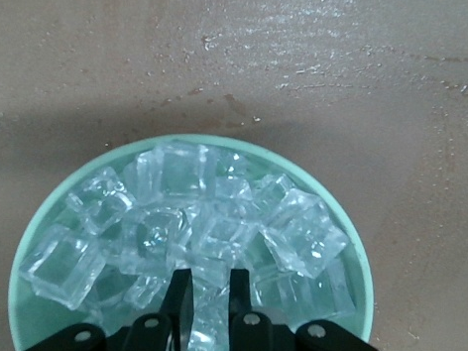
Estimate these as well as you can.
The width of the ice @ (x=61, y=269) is 26 millimeters.
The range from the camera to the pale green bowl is 145 millimeters.
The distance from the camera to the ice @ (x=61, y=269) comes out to 145 millimeters.
